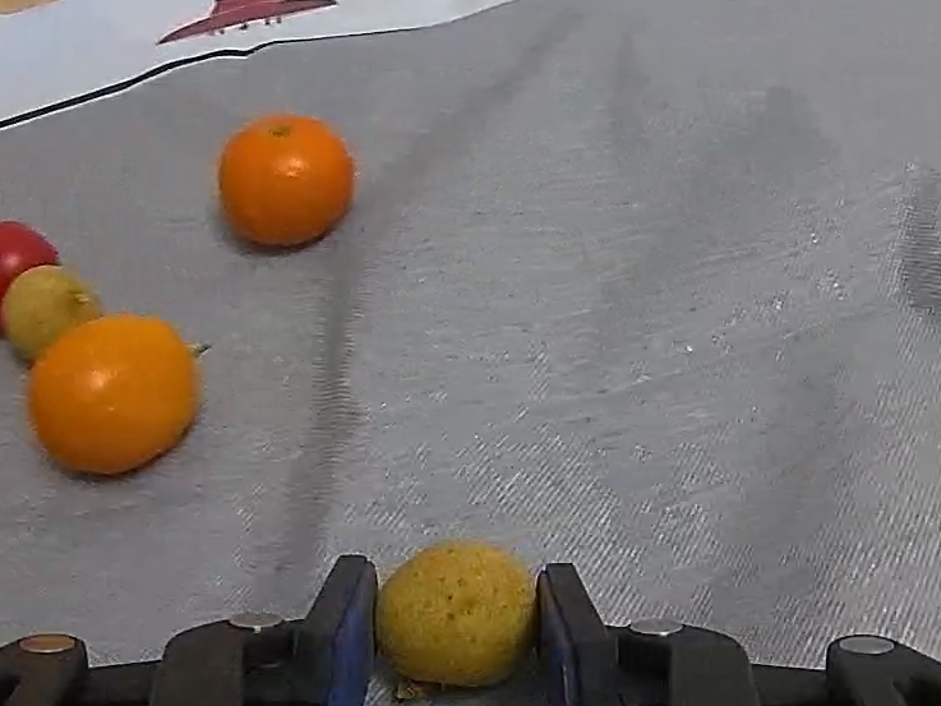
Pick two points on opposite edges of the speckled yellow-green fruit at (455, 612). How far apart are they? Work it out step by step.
Real size ≈ 2.2 cm
Opposite edges: (455, 540), (455, 686)
Size in pixels = 686 - 540 = 146 px
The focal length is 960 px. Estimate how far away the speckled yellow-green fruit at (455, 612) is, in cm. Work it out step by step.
Depth = focal length · real size / size in pixels = 960 · 2.2 / 146 = 14.5 cm
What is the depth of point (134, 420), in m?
0.193
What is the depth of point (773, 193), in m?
0.241
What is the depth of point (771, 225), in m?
0.231
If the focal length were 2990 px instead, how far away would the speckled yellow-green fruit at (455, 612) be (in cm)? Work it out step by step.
Depth = focal length · real size / size in pixels = 2990 · 2.2 / 146 = 45.1 cm
